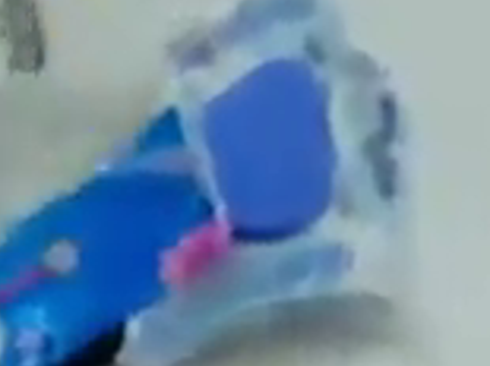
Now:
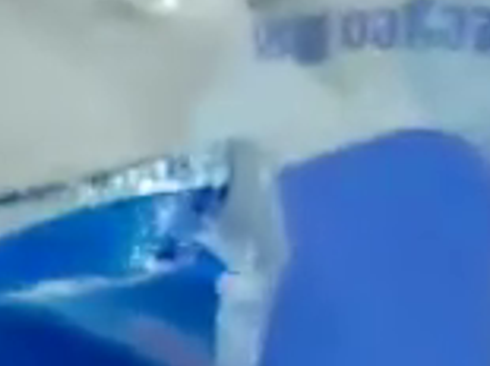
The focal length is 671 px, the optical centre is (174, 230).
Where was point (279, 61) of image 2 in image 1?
[191, 70]
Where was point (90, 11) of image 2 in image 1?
[76, 103]
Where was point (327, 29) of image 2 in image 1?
[210, 45]
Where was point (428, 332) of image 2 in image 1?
[289, 134]
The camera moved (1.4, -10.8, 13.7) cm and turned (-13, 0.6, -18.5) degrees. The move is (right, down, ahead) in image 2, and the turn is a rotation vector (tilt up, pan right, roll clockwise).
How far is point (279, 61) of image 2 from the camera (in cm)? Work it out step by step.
In image 1: (191, 70)
Lens distortion: too large to triangulate
Estimated depth ≈ 19.7 cm
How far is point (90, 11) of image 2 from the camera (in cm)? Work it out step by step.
In image 1: (76, 103)
Lens distortion: too large to triangulate
Estimated depth ≈ 29.7 cm
